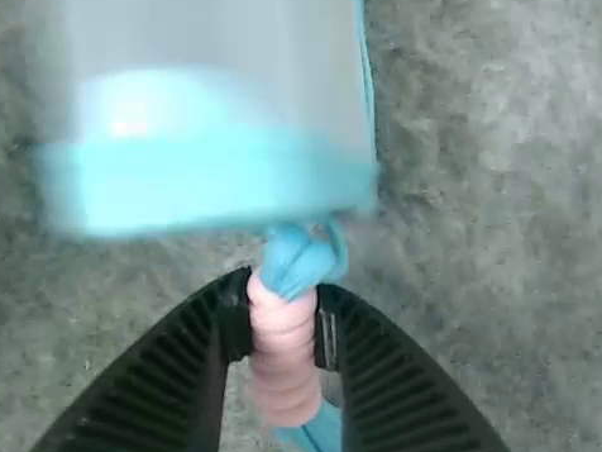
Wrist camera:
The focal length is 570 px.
Prompt: I want to know how far the surface at <544, 355> is from the surface at <123, 277>. Use metres. Reply in plain English.
Response: The distance is about 0.13 m.

Prompt: I want to know how far the surface at <481, 393> is from the surface at <431, 280>. Use metres. Reply in plain English.
Response: The distance is about 0.04 m.

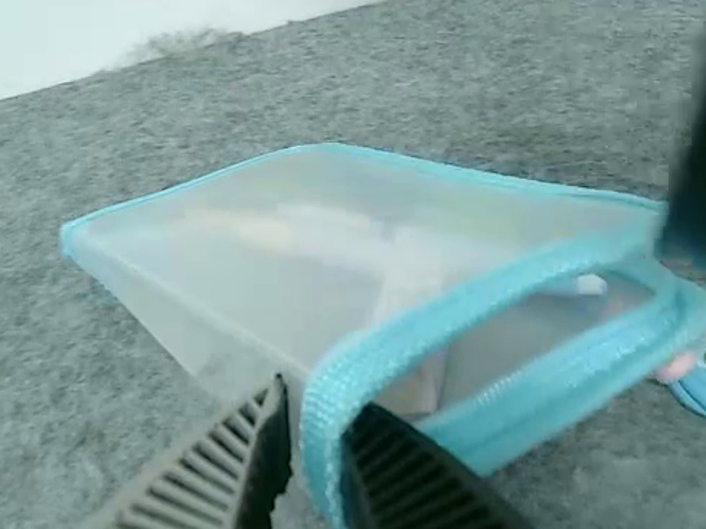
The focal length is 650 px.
Prompt: I want to know how far the surface at <179, 284> is from the surface at <239, 137>. Use metres. Reply in plain English.
Response: The distance is about 0.15 m.

Prompt: I want to know how far the surface at <219, 307> is from the surface at <270, 79>. Use metres. Reply in plain English.
Response: The distance is about 0.23 m.

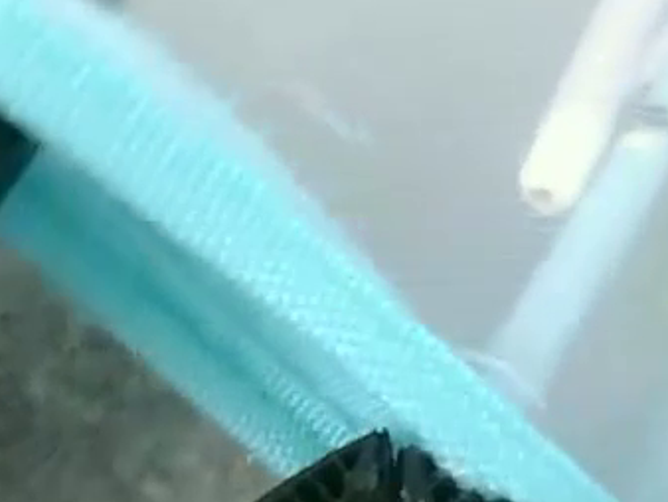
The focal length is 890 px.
Prompt: I want to know how far the surface at <255, 406> is from the surface at <423, 419>. Use metres. Reply in plain English.
Response: The distance is about 0.03 m.

Prompt: I want to know how far the surface at <200, 109> is from the surface at <22, 412>. Use metres. Reply in plain English.
Response: The distance is about 0.11 m.

